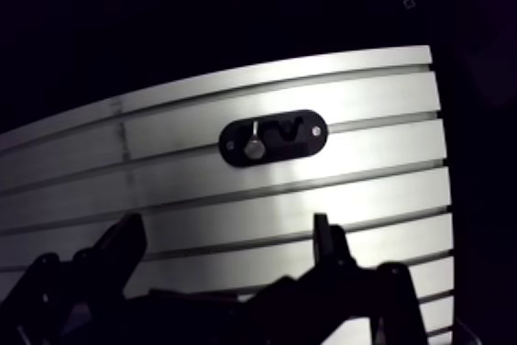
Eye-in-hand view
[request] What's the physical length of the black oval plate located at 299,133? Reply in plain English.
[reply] Along its longest axis, the black oval plate located at 299,133 measures 10.3 cm.
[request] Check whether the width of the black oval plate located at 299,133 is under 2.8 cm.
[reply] Nope.
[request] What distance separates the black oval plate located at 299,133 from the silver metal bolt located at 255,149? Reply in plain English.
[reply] From the black oval plate located at 299,133 to the silver metal bolt located at 255,149 it is 5.5 cm.
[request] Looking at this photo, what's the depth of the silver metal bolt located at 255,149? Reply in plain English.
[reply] The silver metal bolt located at 255,149 is at a depth of 28.8 cm.
